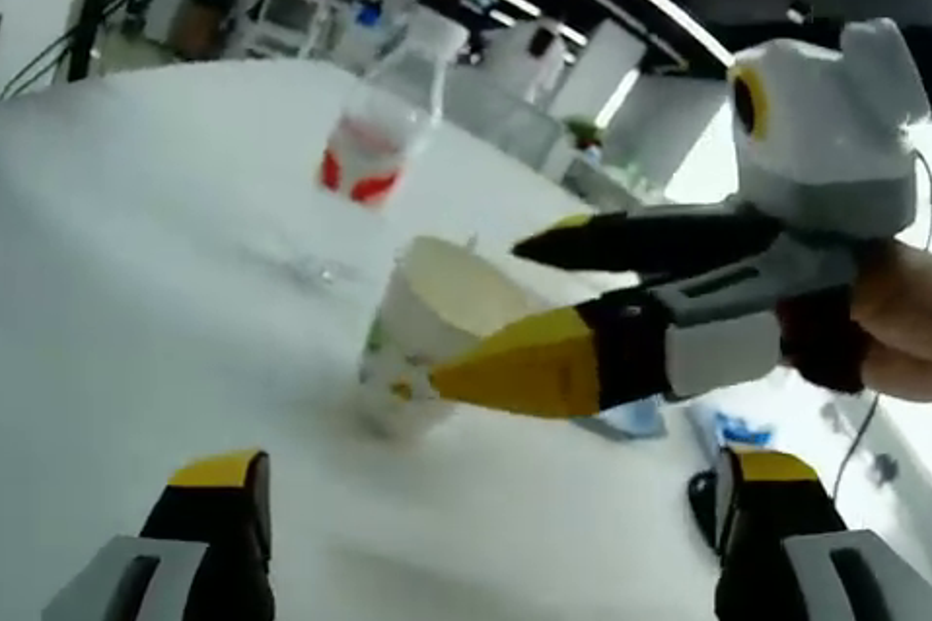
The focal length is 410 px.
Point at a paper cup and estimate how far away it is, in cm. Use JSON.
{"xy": [415, 316], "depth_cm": 15.5}
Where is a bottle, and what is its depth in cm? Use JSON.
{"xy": [390, 115], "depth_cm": 20.3}
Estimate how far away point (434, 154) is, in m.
0.671
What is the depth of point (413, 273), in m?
0.166
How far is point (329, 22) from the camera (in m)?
2.887
